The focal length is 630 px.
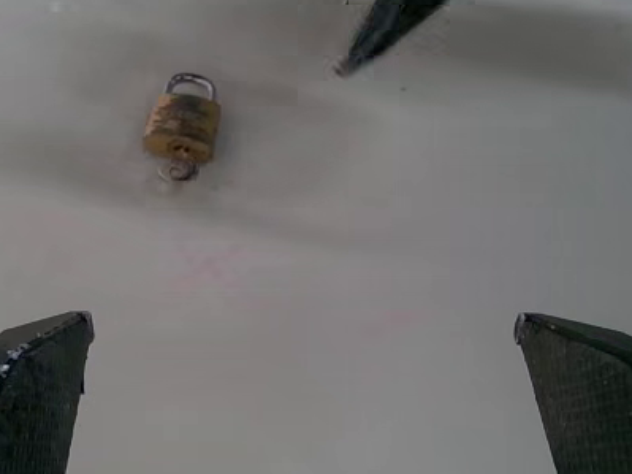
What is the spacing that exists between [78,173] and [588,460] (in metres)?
0.158

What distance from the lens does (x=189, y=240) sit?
180mm

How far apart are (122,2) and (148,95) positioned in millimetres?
58

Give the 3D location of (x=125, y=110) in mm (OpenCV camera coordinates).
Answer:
(-64, -43, 209)

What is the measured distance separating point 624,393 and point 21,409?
0.072 meters

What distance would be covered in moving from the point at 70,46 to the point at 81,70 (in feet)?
0.049

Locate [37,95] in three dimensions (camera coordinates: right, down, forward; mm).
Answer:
(-93, -48, 204)

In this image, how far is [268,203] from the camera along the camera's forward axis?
19.7 centimetres

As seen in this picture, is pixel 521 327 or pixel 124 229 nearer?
pixel 521 327

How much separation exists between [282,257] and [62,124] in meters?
0.085

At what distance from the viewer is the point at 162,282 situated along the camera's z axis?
0.550 feet

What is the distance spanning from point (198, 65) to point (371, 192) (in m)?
0.082

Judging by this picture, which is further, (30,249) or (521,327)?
(30,249)

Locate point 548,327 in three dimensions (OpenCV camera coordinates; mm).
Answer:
(34, 14, 95)

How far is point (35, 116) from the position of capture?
0.647 feet

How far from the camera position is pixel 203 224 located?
186 mm

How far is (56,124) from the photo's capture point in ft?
0.647

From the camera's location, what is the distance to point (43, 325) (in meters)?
0.085

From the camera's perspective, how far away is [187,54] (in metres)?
0.236

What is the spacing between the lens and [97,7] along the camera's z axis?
0.243 metres
